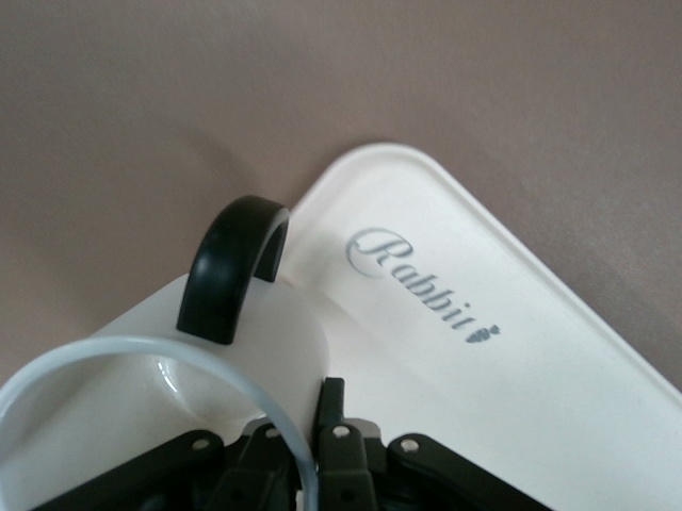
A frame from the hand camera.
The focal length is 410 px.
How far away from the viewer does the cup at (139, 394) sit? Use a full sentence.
From the lens, the cup at (139, 394) is about 17.5cm away.
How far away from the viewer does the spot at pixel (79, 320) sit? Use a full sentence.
From the lens, the spot at pixel (79, 320) is about 22.9cm away.
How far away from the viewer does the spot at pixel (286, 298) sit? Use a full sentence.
From the lens, the spot at pixel (286, 298) is about 16.7cm away.
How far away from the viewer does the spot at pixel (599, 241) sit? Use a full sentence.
From the lens, the spot at pixel (599, 241) is about 19.2cm away.
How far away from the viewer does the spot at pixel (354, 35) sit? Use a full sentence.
From the lens, the spot at pixel (354, 35) is about 17.9cm away.
